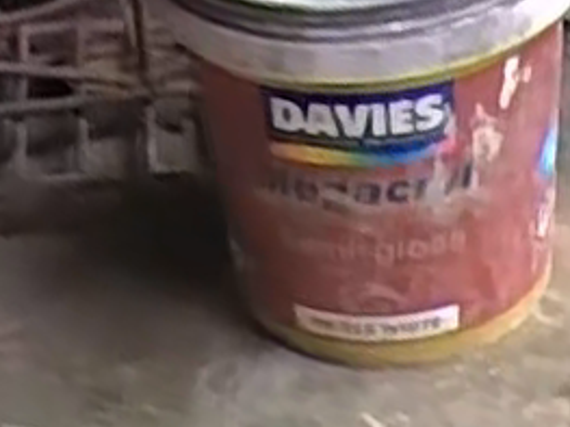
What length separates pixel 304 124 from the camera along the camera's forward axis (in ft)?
3.332

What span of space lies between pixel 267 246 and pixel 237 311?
127mm

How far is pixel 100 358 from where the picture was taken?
118.8cm

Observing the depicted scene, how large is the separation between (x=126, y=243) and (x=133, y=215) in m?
0.031

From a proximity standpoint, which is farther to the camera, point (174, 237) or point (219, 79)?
point (174, 237)

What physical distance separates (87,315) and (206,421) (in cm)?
17.4

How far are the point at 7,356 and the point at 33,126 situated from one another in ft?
1.093

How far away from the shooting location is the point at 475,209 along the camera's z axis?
1.063 metres

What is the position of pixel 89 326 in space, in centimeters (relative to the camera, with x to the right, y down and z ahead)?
(-15.6, 9.0, 122.3)

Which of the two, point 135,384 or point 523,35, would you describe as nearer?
point 523,35

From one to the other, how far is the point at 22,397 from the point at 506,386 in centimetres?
36.5

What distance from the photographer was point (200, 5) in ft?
3.294

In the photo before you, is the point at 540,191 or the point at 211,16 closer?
the point at 211,16

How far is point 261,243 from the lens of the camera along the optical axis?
111.0cm

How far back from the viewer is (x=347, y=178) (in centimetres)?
103.4

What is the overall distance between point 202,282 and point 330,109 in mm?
293

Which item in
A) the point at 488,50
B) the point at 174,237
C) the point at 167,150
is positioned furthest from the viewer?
the point at 167,150

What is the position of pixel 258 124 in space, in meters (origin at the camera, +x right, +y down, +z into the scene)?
(-0.018, -0.060, 1.026)

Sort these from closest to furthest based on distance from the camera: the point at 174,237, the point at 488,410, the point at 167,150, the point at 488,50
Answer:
1. the point at 488,50
2. the point at 488,410
3. the point at 174,237
4. the point at 167,150

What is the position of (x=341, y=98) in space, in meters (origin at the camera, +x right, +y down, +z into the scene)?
(0.037, -0.075, 0.992)

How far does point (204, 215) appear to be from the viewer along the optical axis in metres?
1.303

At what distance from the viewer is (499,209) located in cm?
108.1

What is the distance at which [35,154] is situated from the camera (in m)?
1.473
